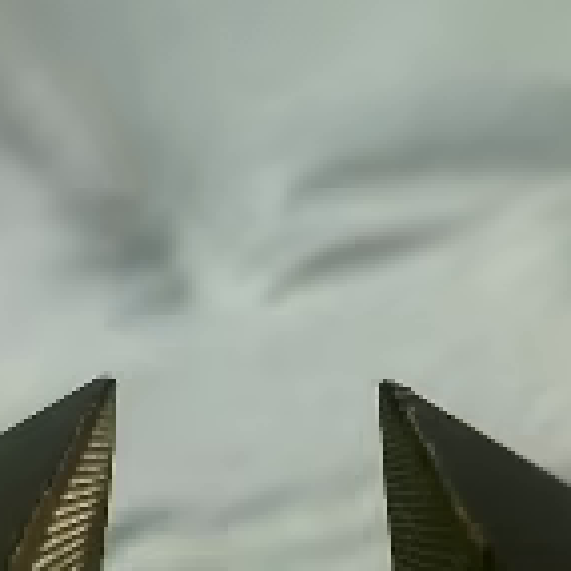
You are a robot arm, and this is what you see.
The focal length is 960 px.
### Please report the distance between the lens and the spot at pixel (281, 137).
20.7 cm

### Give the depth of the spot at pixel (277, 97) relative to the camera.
20.0 cm

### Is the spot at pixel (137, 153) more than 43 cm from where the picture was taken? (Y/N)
N

